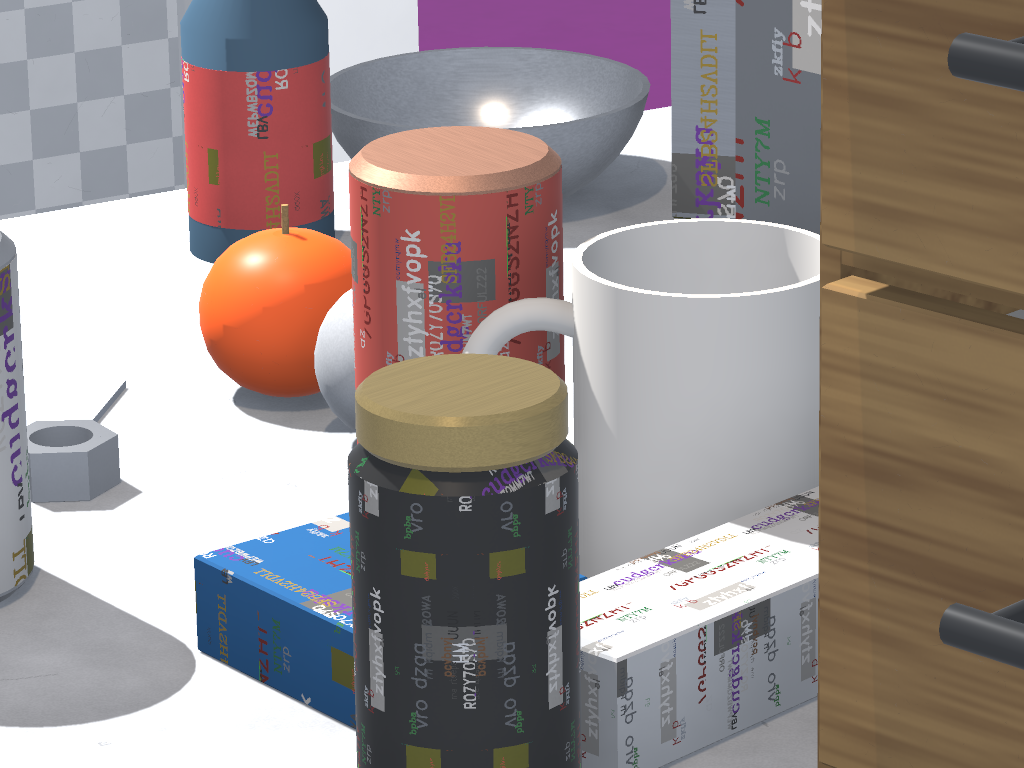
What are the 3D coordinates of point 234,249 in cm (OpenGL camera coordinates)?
(-9.5, 4.6, -147.5)

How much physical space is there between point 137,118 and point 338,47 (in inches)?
8.24

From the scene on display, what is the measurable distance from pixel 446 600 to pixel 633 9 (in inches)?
181.03

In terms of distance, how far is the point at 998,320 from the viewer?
3.564ft

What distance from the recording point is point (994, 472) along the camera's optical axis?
1.09 meters

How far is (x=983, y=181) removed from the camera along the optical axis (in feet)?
3.51

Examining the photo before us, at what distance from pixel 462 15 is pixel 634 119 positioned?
3.99 metres

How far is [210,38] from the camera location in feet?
5.28

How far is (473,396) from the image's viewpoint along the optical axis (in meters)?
1.11

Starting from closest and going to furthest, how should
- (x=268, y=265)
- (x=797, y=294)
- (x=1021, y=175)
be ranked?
(x=1021, y=175) → (x=797, y=294) → (x=268, y=265)

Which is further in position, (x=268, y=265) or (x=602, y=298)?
(x=268, y=265)

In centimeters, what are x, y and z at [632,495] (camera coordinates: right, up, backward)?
(3.6, -3.3, -128.1)

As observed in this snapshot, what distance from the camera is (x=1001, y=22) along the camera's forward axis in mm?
1055

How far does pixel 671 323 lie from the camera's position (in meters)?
1.26

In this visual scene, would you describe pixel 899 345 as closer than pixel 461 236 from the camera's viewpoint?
Yes

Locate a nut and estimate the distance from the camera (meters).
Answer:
[71, 460], 1.387 meters

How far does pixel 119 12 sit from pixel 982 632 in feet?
6.74

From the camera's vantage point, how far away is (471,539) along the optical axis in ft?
3.61
